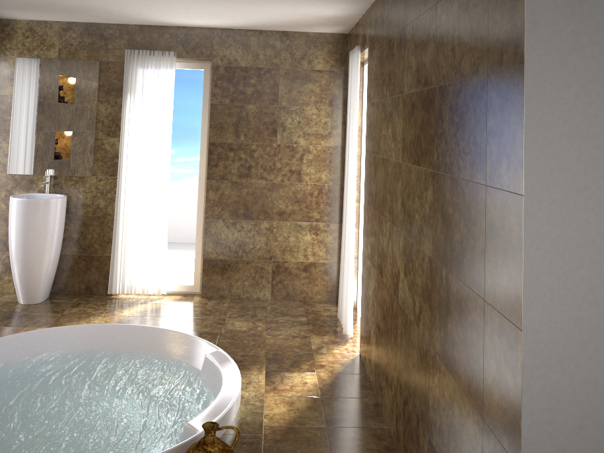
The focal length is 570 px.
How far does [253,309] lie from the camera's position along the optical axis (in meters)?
5.25

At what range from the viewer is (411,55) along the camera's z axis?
9.04ft

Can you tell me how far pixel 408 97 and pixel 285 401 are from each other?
1925 millimetres

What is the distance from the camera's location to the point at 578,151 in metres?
1.57

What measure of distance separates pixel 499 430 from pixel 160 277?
401 cm

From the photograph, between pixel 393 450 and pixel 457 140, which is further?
pixel 393 450

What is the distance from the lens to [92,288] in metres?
5.44

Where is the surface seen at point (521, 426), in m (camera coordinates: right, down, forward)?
(0.57, 0.51, 1.68)

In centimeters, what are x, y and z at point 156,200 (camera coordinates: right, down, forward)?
(-134, -24, 531)

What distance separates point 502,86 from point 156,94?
13.4 feet

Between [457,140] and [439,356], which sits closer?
[457,140]

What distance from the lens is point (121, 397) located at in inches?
134

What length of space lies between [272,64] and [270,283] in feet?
6.62

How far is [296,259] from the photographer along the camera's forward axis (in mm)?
5492

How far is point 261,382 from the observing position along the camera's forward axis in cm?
357

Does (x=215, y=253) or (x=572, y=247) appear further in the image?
(x=215, y=253)

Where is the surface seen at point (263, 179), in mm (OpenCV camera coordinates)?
(-362, -430, 5354)

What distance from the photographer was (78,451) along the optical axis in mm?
2901

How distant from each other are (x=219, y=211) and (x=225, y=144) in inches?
24.5

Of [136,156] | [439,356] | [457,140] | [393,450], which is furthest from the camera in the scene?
[136,156]

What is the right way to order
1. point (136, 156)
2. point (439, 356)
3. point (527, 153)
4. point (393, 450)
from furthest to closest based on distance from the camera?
1. point (136, 156)
2. point (393, 450)
3. point (439, 356)
4. point (527, 153)

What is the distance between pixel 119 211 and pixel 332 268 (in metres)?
2.02

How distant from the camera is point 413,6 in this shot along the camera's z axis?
269 centimetres
